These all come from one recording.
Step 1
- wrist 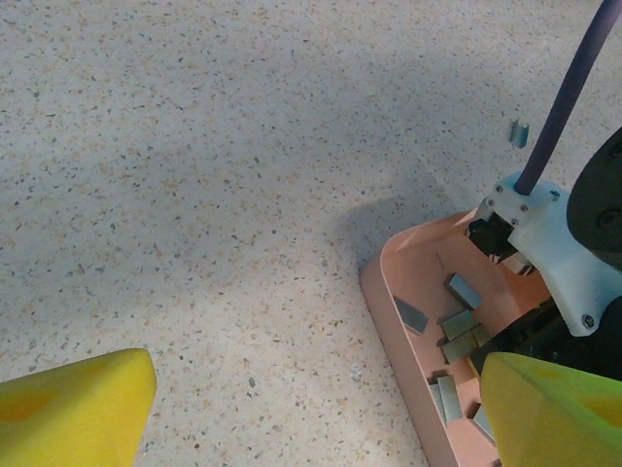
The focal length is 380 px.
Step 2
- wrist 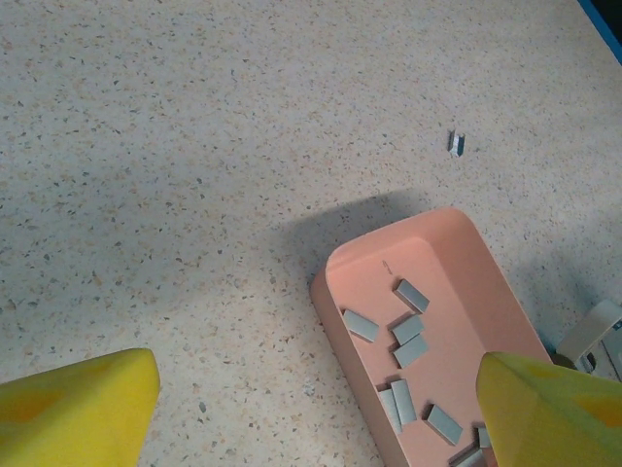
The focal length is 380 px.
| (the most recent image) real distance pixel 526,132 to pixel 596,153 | 11.6 cm |
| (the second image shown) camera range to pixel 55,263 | 20.9 cm |
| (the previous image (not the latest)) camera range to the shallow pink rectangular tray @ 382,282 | 21.9 cm |
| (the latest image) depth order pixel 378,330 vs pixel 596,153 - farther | pixel 596,153 |
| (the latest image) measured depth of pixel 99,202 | 22.9 cm |
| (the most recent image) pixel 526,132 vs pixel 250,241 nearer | pixel 250,241 |
